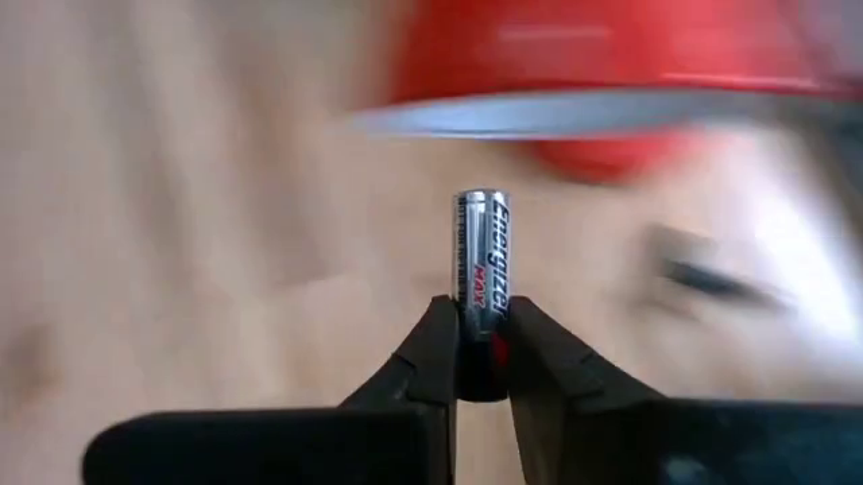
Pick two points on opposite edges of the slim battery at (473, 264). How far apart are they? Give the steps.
Real size: about 1.2 cm
Edges: (454, 264), (509, 265)
Size in the image = sqrt((509 - 454)^2 + (265 - 264)^2) = 55 px
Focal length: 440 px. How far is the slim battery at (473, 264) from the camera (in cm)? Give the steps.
Depth = focal length * real size / size in the image = 440 * 1.2 / 55 = 9.6 cm
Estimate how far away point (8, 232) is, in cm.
22.1
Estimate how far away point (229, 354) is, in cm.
22.4
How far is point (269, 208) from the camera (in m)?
0.242
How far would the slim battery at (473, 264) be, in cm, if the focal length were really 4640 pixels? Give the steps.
Depth = focal length * real size / size in the image = 4640 * 1.2 / 55 = 101.2 cm
